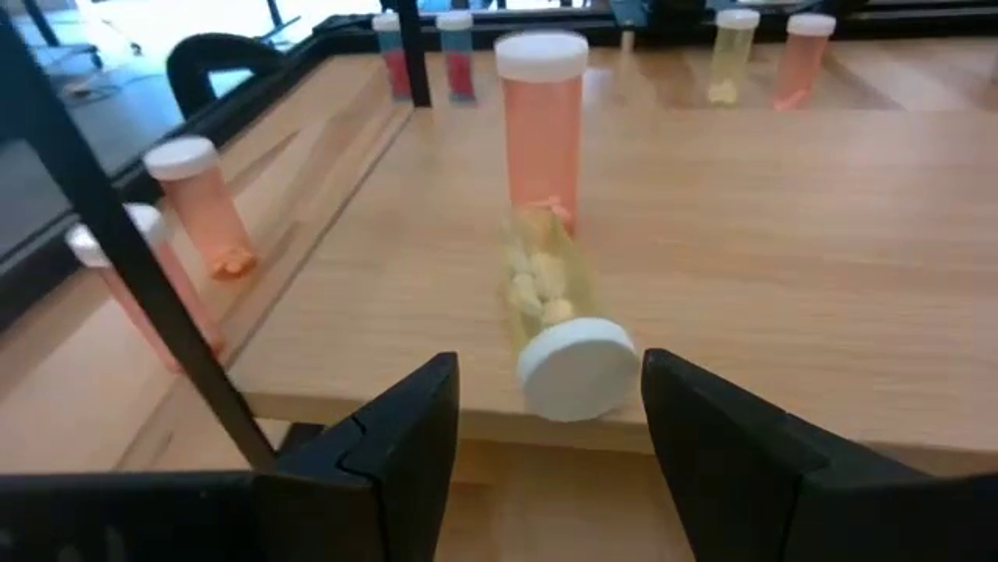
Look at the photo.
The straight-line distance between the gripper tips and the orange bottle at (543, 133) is eight centimetres.
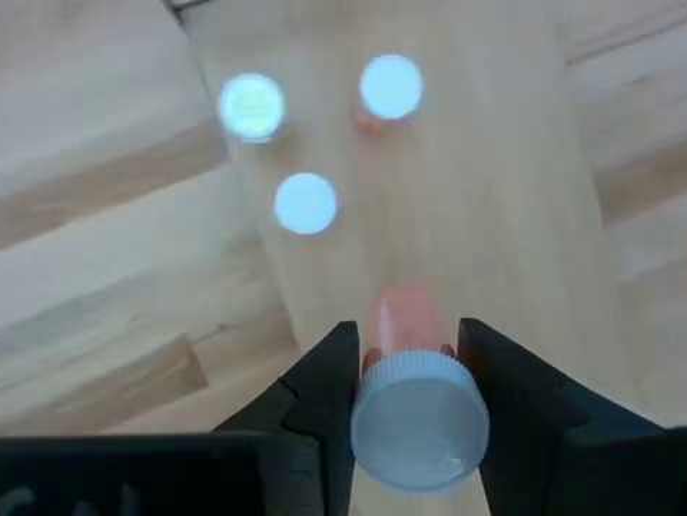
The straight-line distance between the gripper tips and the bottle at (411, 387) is three centimetres.
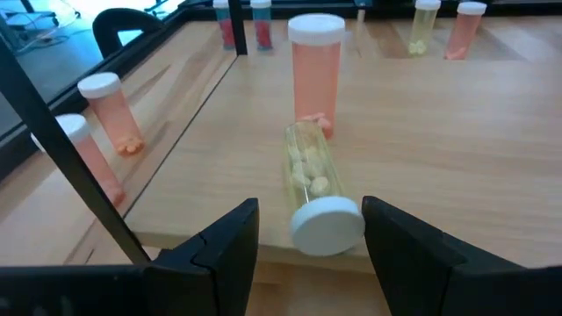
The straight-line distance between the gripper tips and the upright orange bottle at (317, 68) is seven centimetres.
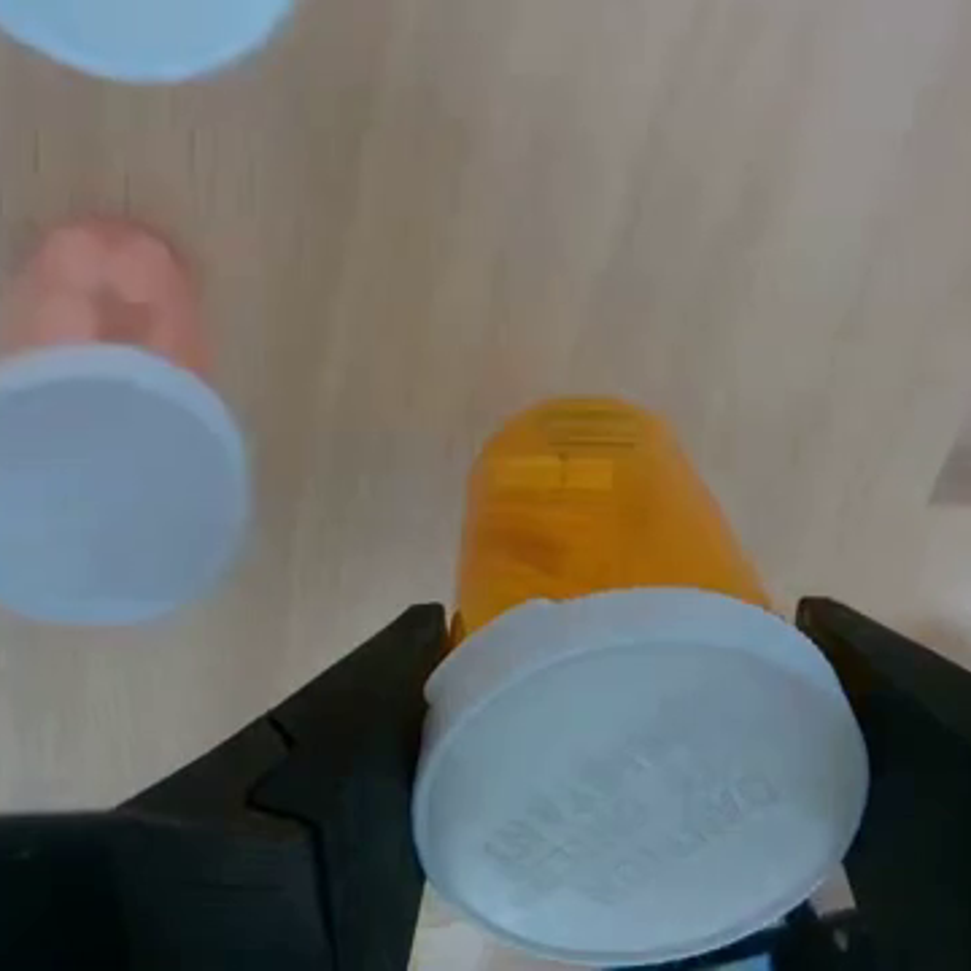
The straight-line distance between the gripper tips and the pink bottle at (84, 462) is six centimetres.
